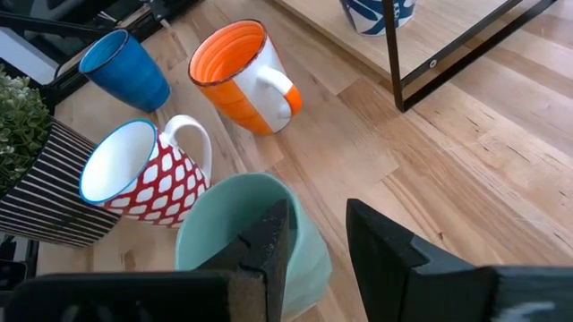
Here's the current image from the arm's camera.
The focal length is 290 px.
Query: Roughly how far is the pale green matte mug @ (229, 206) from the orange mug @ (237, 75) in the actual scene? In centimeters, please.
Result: 11.4 cm
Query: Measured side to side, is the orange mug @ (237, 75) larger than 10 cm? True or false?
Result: false
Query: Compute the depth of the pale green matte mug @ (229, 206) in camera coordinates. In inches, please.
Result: 8.5 in
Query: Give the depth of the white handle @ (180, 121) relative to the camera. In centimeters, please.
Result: 26.4 cm
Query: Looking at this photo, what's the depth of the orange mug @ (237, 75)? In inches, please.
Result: 9.9 in
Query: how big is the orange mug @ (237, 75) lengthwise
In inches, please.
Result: 4.7 in
